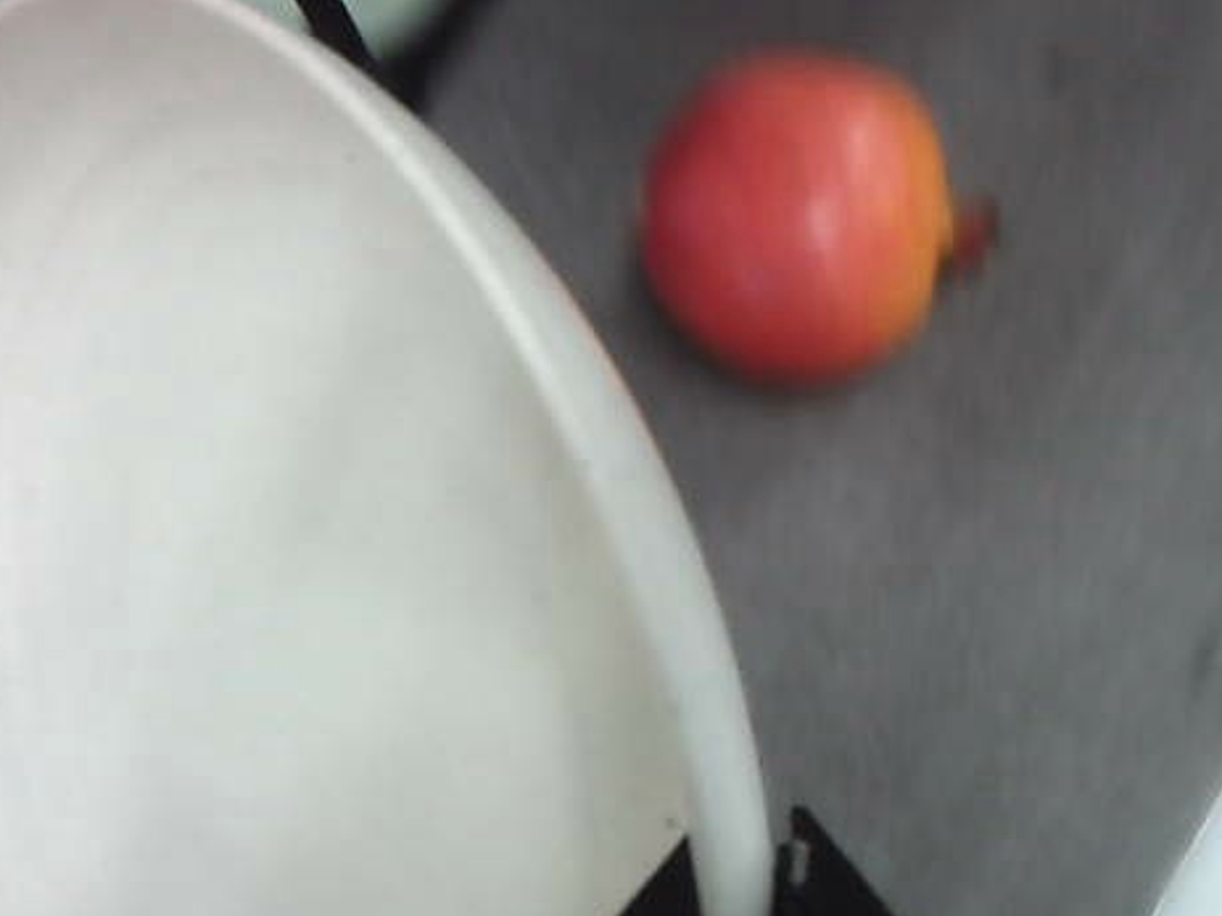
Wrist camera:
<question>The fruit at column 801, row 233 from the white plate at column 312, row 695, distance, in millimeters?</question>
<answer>Around 164 millimeters.</answer>
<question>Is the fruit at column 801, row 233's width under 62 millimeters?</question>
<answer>No.</answer>
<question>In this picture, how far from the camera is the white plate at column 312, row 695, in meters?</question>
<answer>Around 0.17 meters.</answer>
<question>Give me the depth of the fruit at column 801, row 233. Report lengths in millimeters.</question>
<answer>Around 280 millimeters.</answer>
